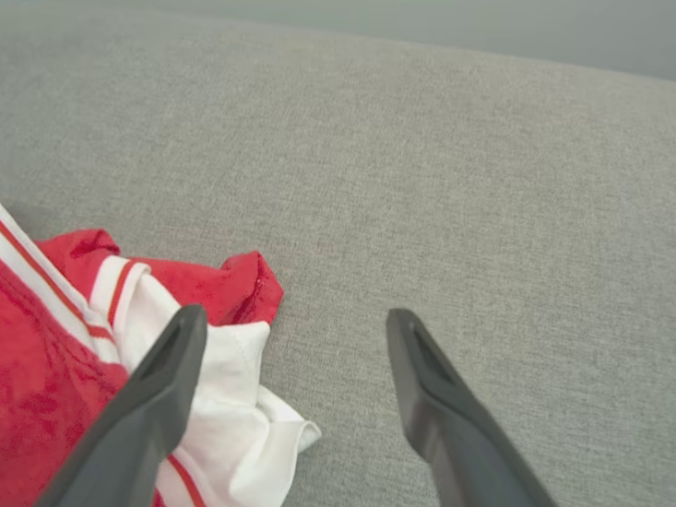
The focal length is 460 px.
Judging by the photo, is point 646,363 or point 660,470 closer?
point 660,470

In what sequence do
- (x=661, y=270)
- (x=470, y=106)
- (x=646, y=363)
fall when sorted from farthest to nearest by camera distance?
1. (x=470, y=106)
2. (x=661, y=270)
3. (x=646, y=363)

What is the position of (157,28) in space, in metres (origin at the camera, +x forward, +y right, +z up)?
(0.384, -0.158, 0.198)

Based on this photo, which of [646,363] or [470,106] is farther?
[470,106]

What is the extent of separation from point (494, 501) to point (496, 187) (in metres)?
0.235

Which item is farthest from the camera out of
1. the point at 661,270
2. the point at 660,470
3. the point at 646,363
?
the point at 661,270

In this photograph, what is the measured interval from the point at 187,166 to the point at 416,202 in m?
0.137

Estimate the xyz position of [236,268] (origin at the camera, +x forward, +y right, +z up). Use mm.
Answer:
(196, -45, -7)

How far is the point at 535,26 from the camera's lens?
0.565 m

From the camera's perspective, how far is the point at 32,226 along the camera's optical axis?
23.4 cm

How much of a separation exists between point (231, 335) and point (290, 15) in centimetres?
56.5

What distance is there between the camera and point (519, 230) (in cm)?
26.0

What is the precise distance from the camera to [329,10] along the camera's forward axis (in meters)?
0.599

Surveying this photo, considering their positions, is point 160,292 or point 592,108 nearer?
point 160,292

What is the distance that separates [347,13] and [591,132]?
0.389 metres

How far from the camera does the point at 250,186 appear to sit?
263 millimetres

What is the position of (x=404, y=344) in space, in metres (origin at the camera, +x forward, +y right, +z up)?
(0.096, 0.014, -0.019)

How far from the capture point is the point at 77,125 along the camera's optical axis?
0.286m

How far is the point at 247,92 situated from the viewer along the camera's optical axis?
1.052ft

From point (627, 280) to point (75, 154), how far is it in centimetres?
32.3

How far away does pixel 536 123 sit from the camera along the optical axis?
0.324 meters

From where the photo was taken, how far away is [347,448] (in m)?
0.184

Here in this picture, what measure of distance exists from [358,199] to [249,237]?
0.067 metres
